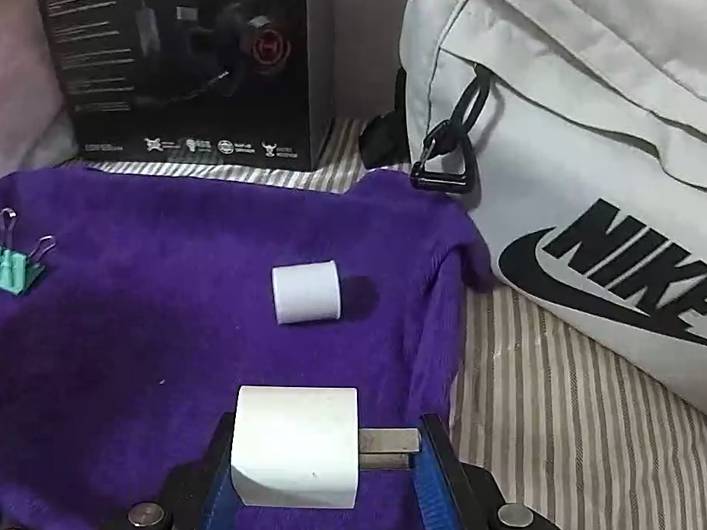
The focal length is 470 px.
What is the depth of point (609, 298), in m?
0.20
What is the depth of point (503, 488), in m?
0.19
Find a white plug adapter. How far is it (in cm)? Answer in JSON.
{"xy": [297, 448], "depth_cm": 9.9}
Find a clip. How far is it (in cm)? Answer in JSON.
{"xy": [15, 265], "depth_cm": 25.4}
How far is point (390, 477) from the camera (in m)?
0.19
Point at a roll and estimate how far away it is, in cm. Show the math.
Position in the image: (307, 292)
Edges: (273, 296), (341, 290)
Size in pixels = sqrt((341 - 273)**2 + (296 - 290)**2) = 68 px
Actual size ~ 3.3 cm
Distance from the camera = focal length * actual size / size in pixels = 470 * 3.3 / 68 = 22.8 cm
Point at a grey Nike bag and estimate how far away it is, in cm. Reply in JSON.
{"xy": [664, 170], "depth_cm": 16.0}
